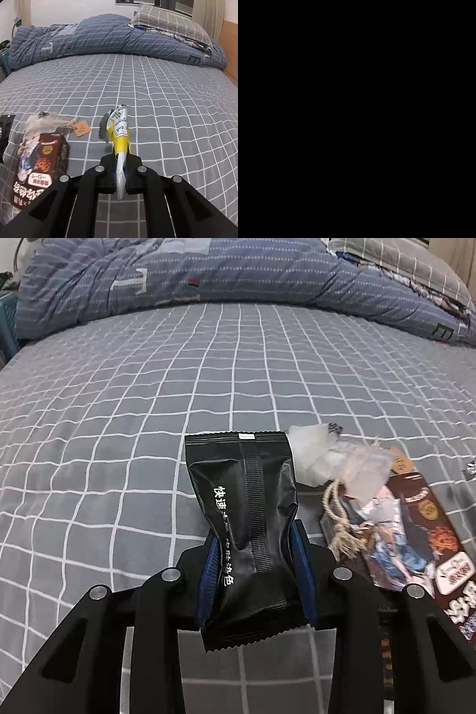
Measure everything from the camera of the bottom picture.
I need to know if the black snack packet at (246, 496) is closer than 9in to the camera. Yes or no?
Yes

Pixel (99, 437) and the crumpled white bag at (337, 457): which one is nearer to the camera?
The crumpled white bag at (337, 457)

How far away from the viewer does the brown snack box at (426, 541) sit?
4.9in

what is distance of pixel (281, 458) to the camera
5.3in

